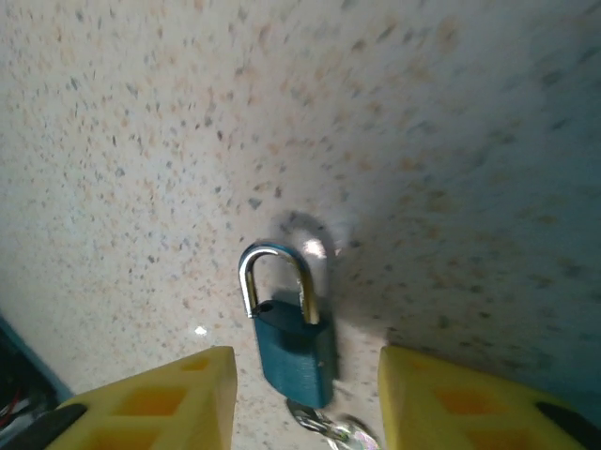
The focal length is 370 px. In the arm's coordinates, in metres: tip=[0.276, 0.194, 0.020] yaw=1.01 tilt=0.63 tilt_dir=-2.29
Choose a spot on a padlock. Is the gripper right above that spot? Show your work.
Padlock: pixel (293, 354)
Spot straight below the gripper: (313, 358)
Gap right in the picture: about -0.007 m
Gap up in the picture: about -0.001 m
Picture right, in the arm's axes = (cos(yaw), sin(yaw)) = (cos(1.01), sin(1.01)) = (0.532, 0.847)
Picture up, in the arm's axes = (-sin(yaw), cos(yaw)) = (-0.847, 0.532)
Move = gap right * picture right + gap up * picture up = -0.007 * (0.532, 0.847) + (-0.001) * (-0.847, 0.532) = (-0.003, -0.006) m
New position = tip + move = (0.276, 0.194) + (-0.003, -0.006) = (0.273, 0.188) m
Distance to move = sqrt((-0.003)^2 + (-0.006)^2) = 0.007 m
Lined up (within 0.02 m)? 0.007 < 0.02, so yes
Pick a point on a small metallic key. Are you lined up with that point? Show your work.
Small metallic key: pixel (331, 434)
Spot straight below the gripper: (313, 358)
Gap right in the picture: about -0.001 m
Gap up in the picture: about -0.037 m
Picture right, in the arm's axes = (cos(yaw), sin(yaw)) = (cos(1.01), sin(1.01)) = (0.532, 0.847)
Picture up, in the arm's axes = (-sin(yaw), cos(yaw)) = (-0.847, 0.532)
Move = gap right * picture right + gap up * picture up = -0.001 * (0.532, 0.847) + (-0.037) * (-0.847, 0.532) = (0.031, -0.021) m
New position = tip + move = (0.276, 0.194) + (0.031, -0.021) = (0.307, 0.173) m
Distance to move = sqrt(0.031^2 + (-0.021)^2) = 0.037 m
Lined up (within 0.02 m)? 0.037 >= 0.02, so no
